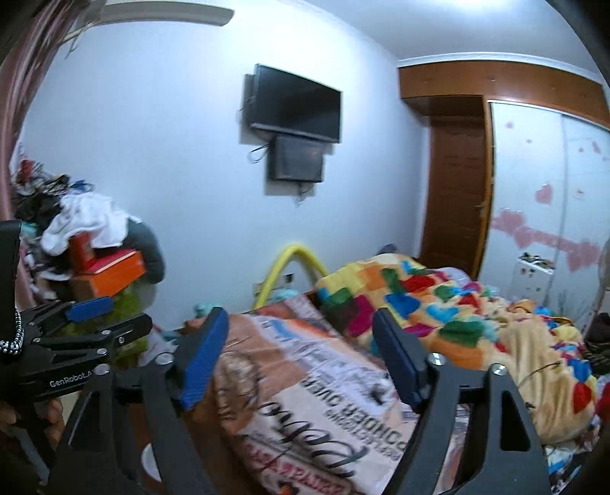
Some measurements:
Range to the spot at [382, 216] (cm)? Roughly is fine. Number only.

224

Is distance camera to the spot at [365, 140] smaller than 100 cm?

no

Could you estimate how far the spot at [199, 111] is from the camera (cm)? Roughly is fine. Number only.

102

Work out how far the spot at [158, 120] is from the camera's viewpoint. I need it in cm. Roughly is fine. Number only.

91

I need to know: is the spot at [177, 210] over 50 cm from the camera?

yes

